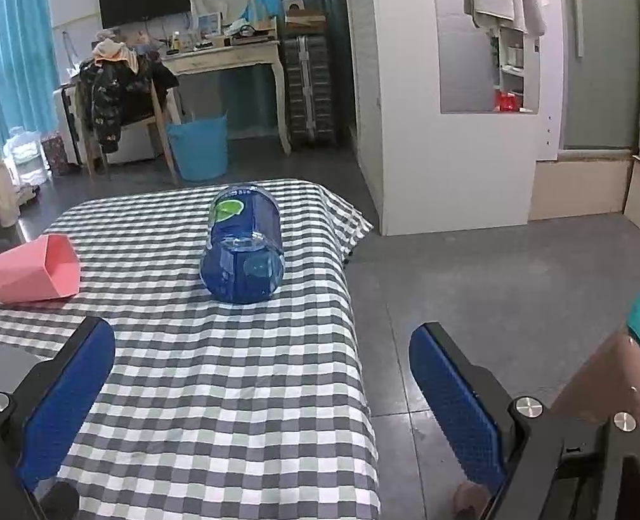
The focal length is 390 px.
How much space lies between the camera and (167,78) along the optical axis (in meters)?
1.838

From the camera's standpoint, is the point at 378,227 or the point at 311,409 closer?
the point at 311,409

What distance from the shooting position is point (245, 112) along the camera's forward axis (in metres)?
2.517

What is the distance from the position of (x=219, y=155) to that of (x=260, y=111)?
0.690 metres

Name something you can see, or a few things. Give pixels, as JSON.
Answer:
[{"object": "grey cup", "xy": [1, 375]}]

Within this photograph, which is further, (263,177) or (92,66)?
(263,177)

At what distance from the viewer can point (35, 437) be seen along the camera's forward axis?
60mm

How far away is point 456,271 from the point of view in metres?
1.203

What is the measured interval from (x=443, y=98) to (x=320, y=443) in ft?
3.929

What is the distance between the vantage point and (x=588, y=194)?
1359 mm

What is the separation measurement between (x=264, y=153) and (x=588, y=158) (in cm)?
180.3

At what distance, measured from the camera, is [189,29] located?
224.2 cm

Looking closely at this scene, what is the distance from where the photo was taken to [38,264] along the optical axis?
28.2cm

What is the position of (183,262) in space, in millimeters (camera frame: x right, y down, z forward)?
(-137, 4, 379)

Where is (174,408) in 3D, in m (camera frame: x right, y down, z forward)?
(-0.090, 0.098, 0.226)

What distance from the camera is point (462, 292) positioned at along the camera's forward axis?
111.3 cm

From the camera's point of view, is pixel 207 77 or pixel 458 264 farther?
pixel 207 77

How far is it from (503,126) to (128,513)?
138.4cm
